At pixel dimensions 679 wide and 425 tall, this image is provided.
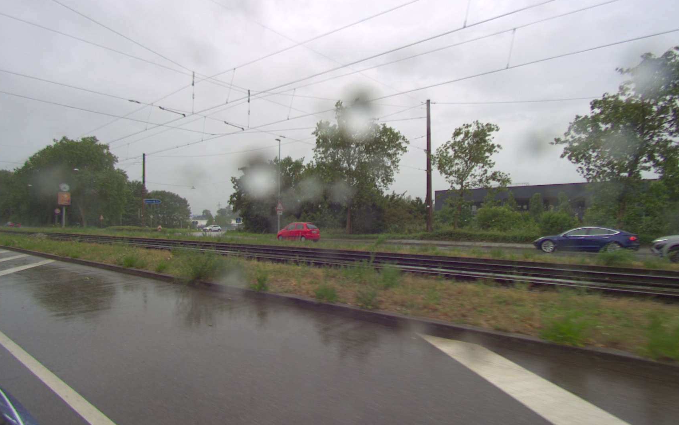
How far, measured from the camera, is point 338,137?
128ft

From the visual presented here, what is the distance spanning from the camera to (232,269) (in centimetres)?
852

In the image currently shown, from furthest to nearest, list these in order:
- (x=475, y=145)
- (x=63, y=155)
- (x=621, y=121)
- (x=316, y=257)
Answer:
(x=63, y=155)
(x=475, y=145)
(x=621, y=121)
(x=316, y=257)

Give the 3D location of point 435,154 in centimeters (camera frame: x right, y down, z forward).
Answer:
(745, -440, 3115)

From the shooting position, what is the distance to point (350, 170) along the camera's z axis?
3766 cm

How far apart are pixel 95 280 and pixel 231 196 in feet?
198

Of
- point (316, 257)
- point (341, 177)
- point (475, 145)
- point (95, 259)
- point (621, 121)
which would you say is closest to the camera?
point (95, 259)

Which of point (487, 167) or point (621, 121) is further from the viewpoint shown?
point (487, 167)

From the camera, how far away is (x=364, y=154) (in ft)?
124

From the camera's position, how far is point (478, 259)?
13.6m

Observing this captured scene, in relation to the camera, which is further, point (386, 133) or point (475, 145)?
point (386, 133)

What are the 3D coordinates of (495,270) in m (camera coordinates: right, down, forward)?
(4.75, 1.72, 12.26)

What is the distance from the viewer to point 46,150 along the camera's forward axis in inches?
3024

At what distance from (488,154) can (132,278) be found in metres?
27.9

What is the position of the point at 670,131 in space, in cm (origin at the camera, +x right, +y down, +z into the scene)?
(1880, -450, 2320)

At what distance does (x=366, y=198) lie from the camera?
1430 inches

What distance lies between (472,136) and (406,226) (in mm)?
10130

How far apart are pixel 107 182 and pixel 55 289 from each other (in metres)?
80.6

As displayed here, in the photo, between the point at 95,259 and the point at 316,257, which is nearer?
the point at 95,259

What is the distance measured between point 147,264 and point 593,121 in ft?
93.6

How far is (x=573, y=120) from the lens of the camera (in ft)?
91.8

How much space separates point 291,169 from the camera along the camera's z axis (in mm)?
60960

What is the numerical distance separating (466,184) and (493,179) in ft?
8.11
